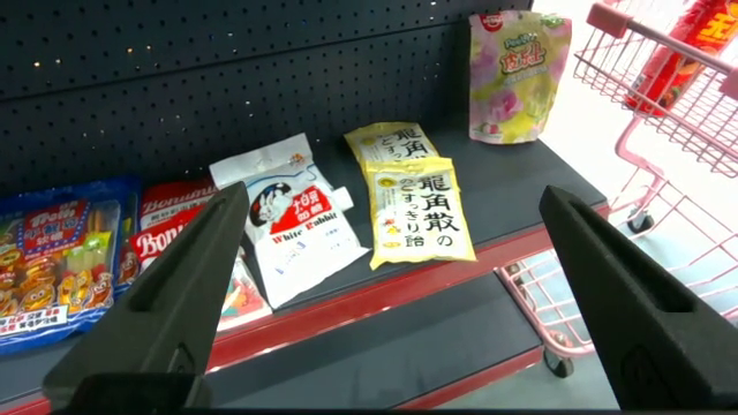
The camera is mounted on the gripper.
(1) What's the depth of the spot at [217, 99] in this frame?
Options: 0.265 metres | 0.374 metres | 0.528 metres | 0.745 metres
Solution: 0.528 metres
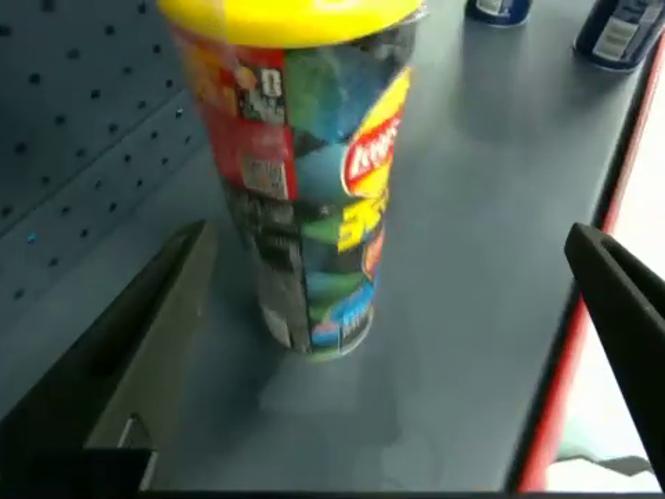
(2) What's the depth of the spot at [662, 298] in this frame?
Options: 0.150 metres | 0.413 metres | 0.091 metres | 0.249 metres
Solution: 0.091 metres
